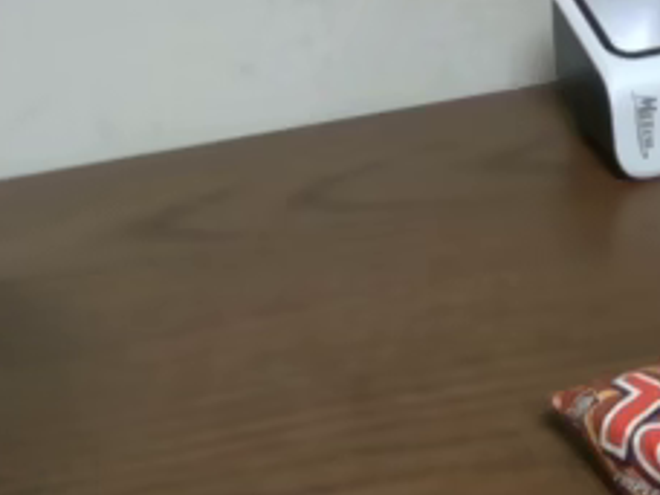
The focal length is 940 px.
The distance from the camera to point (314, 288) is 18in.
Comparing point (41, 467) with point (117, 76), the nearer to the camera is point (41, 467).
Between point (279, 10) and point (412, 435), the more distant from the lens is point (279, 10).
